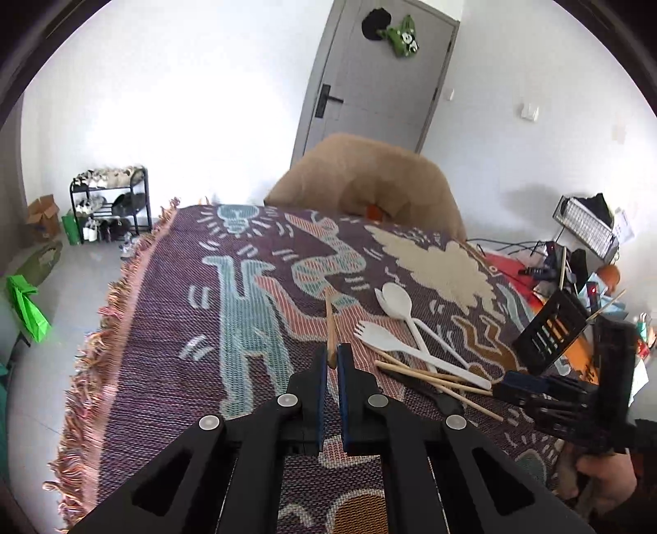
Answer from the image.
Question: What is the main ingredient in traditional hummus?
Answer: Chickpeas

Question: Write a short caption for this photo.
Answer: Robot gripper over utensils on patterned cloth

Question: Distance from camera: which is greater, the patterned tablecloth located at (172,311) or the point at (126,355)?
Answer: The patterned tablecloth located at (172,311) sits farther back.

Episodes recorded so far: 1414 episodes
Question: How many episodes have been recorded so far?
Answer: So far, 1414 episodes have been recorded.

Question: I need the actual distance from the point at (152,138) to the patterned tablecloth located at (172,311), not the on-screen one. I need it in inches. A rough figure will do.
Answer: approx 66 inches

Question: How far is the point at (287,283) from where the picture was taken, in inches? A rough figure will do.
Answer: It's roughly 12 inches from the lens.

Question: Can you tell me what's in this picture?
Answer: A black gripper reaches over a fringed, animal-patterned cloth with white plastic utensils and wooden sticks on it, in a white-walled room with a grey door and a shoe rack.

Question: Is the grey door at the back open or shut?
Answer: Shut

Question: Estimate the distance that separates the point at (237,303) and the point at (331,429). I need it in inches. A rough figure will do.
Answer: Close to 6 inches.

